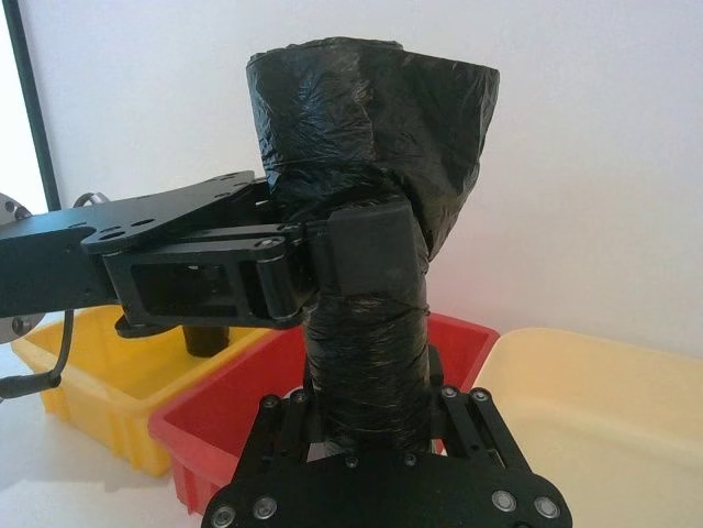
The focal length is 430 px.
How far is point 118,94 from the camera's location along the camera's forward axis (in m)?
0.636

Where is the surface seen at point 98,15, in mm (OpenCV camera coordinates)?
(-357, -347, 597)

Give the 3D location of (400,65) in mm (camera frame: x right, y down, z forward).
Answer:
(11, -48, 104)

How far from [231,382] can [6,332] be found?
185 mm

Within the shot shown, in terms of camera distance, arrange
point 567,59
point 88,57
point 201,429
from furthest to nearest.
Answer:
point 88,57, point 567,59, point 201,429

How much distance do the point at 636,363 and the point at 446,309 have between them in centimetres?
19.1

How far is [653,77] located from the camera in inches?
13.22

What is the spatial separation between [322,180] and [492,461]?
0.299 ft

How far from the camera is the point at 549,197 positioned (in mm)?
404

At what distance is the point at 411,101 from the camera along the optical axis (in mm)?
107

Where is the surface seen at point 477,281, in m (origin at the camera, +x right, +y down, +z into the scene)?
(0.134, 0.018, 0.467)

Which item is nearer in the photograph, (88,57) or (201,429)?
(201,429)

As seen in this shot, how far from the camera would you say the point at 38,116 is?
73.7cm

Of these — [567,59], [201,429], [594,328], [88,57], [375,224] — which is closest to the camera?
[375,224]

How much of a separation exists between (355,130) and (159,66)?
591mm

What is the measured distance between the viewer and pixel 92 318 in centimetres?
41.8

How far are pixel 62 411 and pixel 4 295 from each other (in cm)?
27.8

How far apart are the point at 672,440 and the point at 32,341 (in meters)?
0.548

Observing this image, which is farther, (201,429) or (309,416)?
(201,429)

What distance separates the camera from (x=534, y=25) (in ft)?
1.196

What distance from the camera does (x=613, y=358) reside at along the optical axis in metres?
0.364

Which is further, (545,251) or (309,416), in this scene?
(545,251)

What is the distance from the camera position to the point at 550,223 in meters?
0.411
